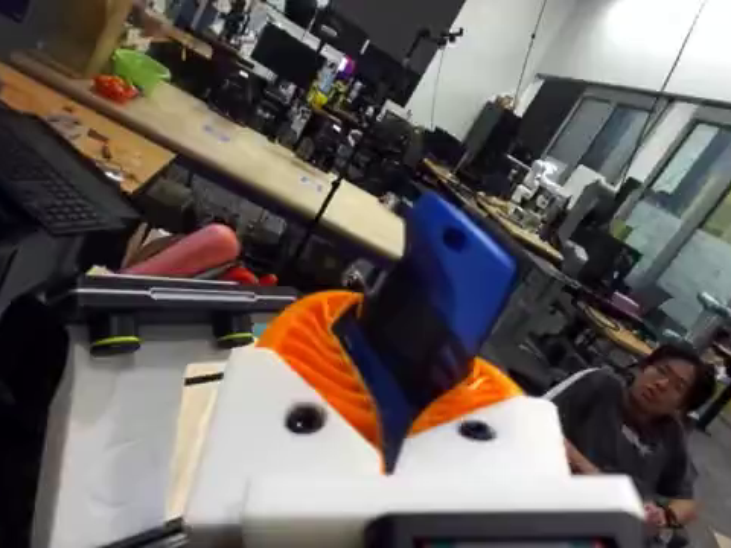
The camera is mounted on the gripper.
Range to point [276, 67]? A rough figure will do. Use a full sentence.
From the lens, point [276, 67] is about 4.7 metres away.
Point [309, 268] vs point [110, 78]: how much deeper into the scene is the first? A rough figure will do. Use a full sentence.
Along the optical axis, point [309, 268] lies beyond point [110, 78] by 0.5 metres.
Depth estimate for point [612, 457], please. A rough figure will do. Use a full sentence.
Point [612, 457] appears at a camera distance of 1.8 metres.
which is deeper point [673, 425] or point [197, 338]
Use a full sentence.
Between point [673, 425] and point [197, 338], the more distant from the lens is point [673, 425].
